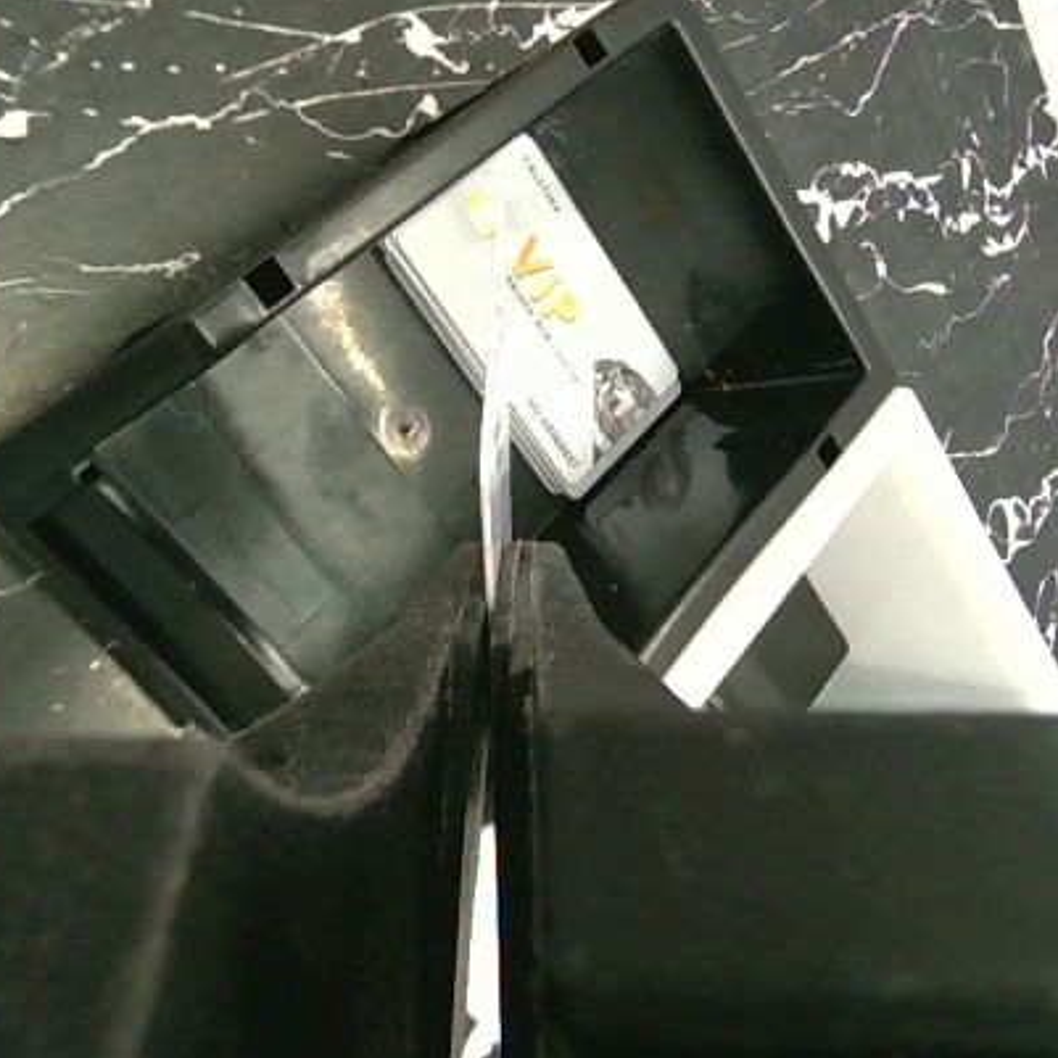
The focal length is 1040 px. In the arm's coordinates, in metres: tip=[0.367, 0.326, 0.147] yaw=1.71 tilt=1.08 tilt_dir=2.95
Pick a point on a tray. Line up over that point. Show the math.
Tray: at (215, 463)
Where the gripper would land: (248, 555)
Error right in the image ~ -0.009 m
Error up in the image ~ 0.022 m
Image right, in the arm's axes = (cos(yaw), sin(yaw)) = (cos(1.71), sin(1.71)) = (-0.139, 0.990)
Image up, in the arm's axes = (-sin(yaw), cos(yaw)) = (-0.990, -0.139)
Move = error right * image right + error up * image up = -0.009 * (-0.139, 0.990) + 0.022 * (-0.990, -0.139) = (-0.021, -0.012) m
Target = tip + move = (0.367, 0.326) + (-0.021, -0.012) = (0.346, 0.314) m
Distance to move = sqrt((-0.021)**2 + (-0.012)**2) = 0.024 m
Lined up to begin with (within 0.02 m)? 0.024 >= 0.02, so no
